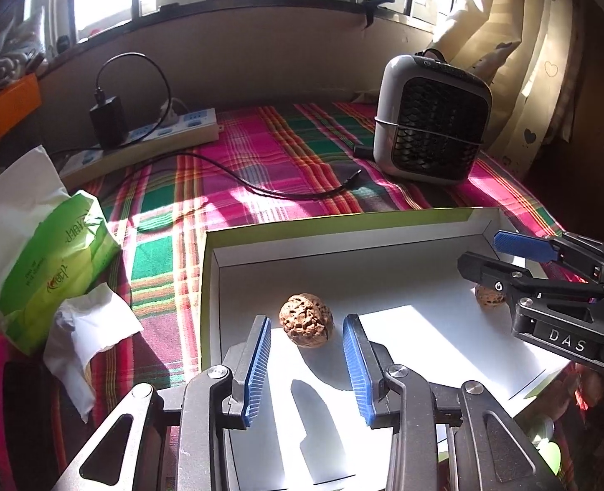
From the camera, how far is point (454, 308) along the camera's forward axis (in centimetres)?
15.3

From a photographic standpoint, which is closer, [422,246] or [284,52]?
[422,246]

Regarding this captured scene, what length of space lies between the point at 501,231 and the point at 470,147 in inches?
3.91

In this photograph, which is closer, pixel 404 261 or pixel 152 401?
pixel 152 401

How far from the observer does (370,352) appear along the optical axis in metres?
0.087

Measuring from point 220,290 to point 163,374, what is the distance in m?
0.065

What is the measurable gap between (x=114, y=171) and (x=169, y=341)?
0.873 ft

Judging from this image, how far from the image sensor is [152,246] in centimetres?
18.1

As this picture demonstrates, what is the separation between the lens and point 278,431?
0.341 feet

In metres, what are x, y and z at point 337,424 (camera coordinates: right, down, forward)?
(0.018, 0.091, 0.108)

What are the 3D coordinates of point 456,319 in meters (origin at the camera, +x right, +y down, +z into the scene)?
(0.105, 0.049, 0.148)

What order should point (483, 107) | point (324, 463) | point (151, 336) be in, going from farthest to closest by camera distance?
point (483, 107), point (151, 336), point (324, 463)

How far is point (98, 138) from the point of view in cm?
24.2

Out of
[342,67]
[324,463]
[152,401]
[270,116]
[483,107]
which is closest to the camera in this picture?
[152,401]

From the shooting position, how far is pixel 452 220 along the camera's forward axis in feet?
0.590

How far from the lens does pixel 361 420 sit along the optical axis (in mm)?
109

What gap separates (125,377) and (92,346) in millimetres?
29

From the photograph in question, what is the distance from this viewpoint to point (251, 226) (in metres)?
0.151

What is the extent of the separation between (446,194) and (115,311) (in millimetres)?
311

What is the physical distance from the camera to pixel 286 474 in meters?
0.089

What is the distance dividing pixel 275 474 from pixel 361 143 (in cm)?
34.2

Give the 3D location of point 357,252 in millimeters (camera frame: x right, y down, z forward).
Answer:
(40, 5, 182)

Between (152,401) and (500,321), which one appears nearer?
(152,401)
